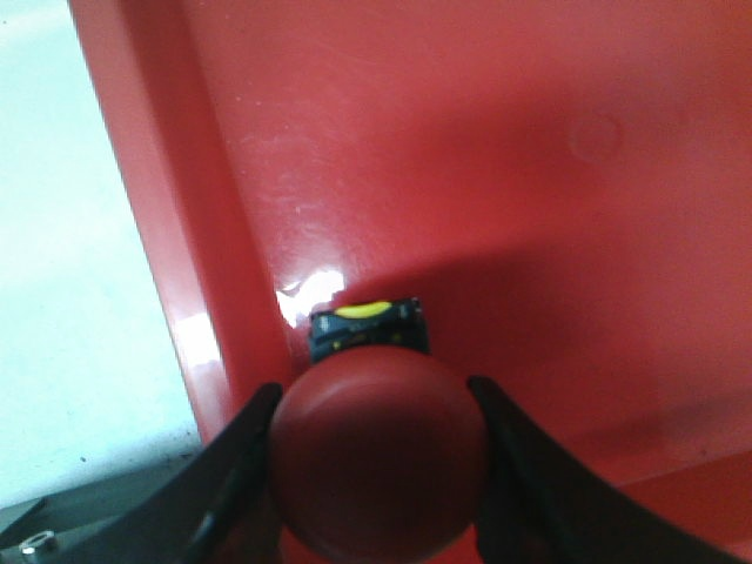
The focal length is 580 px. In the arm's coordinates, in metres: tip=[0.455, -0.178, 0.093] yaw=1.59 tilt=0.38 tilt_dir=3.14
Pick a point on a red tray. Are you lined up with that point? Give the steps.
Red tray: at (531, 167)
Going straight down, the gripper lands at: (387, 427)
Gap right in the picture ≈ 0.048 m
Gap up in the picture ≈ 0.064 m
Picture right, in the arm's axes = (cos(yaw), sin(yaw)) = (cos(1.59), sin(1.59)) = (-0.019, 1.000)
Picture up, in the arm's axes = (-sin(yaw), cos(yaw)) = (-1.000, -0.019)
Move = gap right × picture right + gap up × picture up = 0.048 × (-0.019, 1.000) + 0.064 × (-1.000, -0.019) = (-0.065, 0.047) m
Target = tip + move = (0.455, -0.178) + (-0.065, 0.047) = (0.390, -0.131) m
Length of the move = √((-0.065)² + 0.047²) = 0.080 m
Lined up (within 0.02 m)? 0.080 ≥ 0.02, so no
